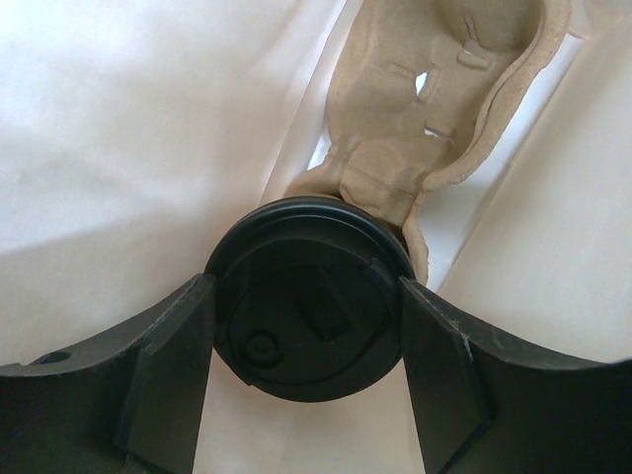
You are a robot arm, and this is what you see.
Straight-line range from the fingertips to the takeout coffee at (296, 331): 1.8 centimetres.
